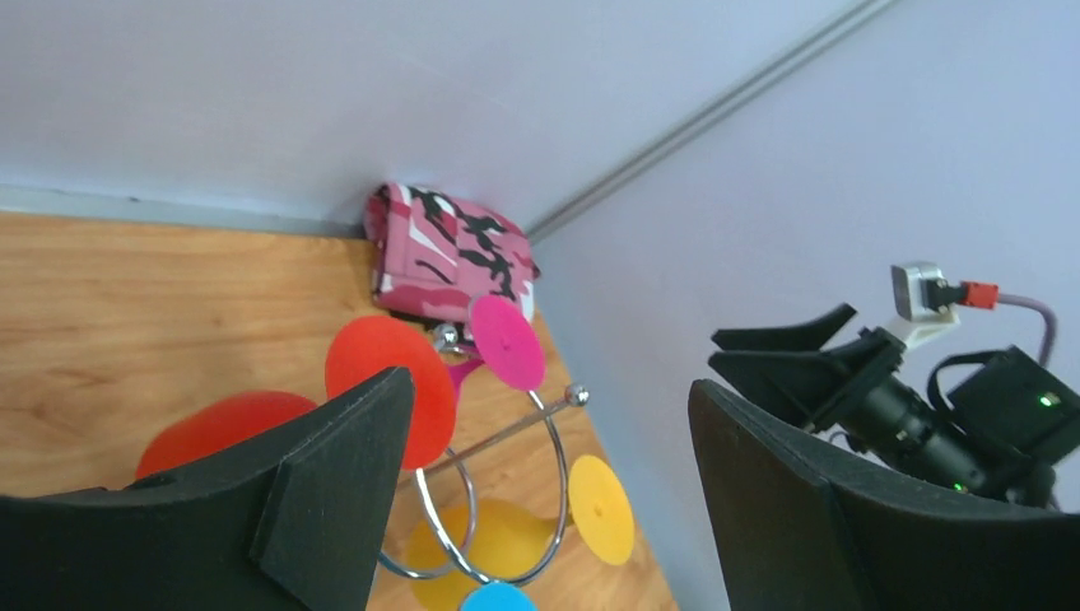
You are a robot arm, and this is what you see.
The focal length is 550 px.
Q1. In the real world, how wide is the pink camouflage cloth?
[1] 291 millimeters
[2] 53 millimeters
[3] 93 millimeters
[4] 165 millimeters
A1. [4] 165 millimeters

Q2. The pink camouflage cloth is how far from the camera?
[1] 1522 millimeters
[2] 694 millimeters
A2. [2] 694 millimeters

